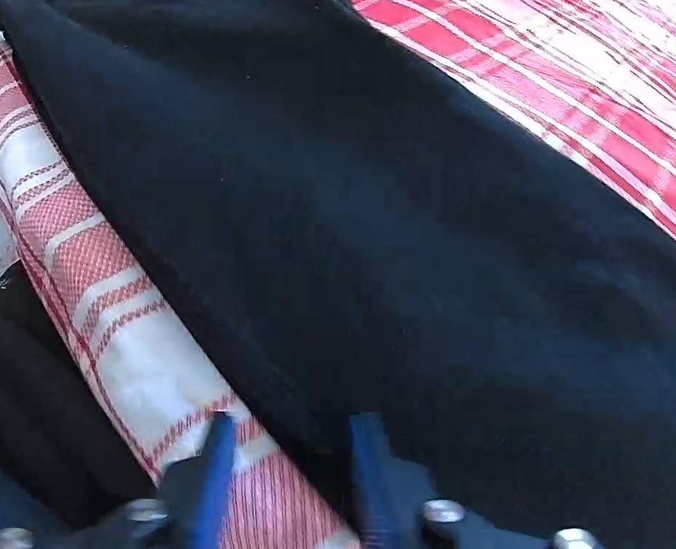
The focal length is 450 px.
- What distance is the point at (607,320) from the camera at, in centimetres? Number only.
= 13.1
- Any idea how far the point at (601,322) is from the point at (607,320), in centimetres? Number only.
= 0.3
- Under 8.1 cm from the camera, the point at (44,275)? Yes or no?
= No
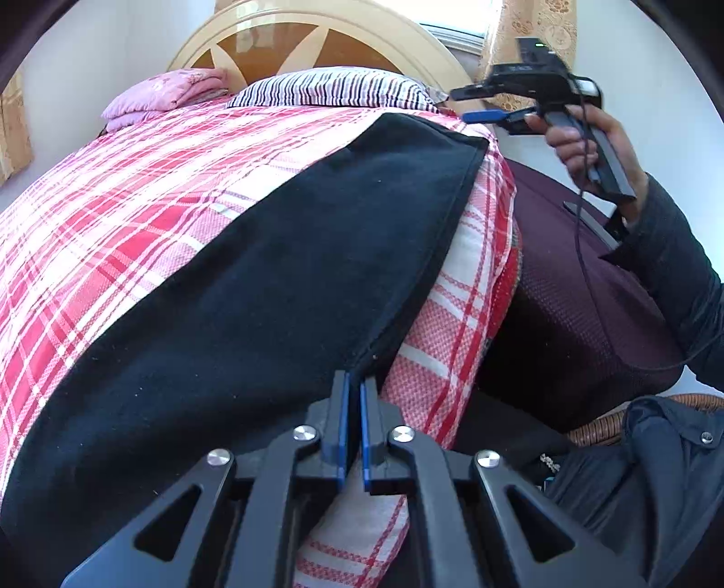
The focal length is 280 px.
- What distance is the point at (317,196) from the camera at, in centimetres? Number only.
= 18.7
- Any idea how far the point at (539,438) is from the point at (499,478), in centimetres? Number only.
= 16.5
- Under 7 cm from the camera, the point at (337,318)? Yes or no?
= No
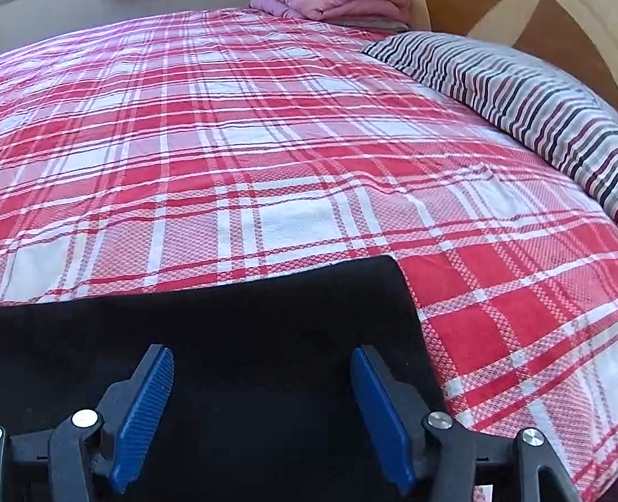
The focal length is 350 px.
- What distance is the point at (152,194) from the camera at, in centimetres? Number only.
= 21.6
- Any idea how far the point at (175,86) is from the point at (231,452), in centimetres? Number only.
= 47.5
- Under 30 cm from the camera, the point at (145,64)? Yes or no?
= No
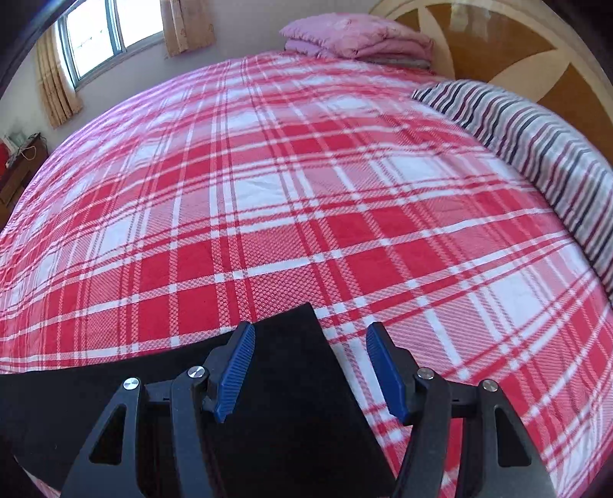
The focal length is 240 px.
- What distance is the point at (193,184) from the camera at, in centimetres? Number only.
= 21.8
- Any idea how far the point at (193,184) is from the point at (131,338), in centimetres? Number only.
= 16.4
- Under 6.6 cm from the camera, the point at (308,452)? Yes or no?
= No
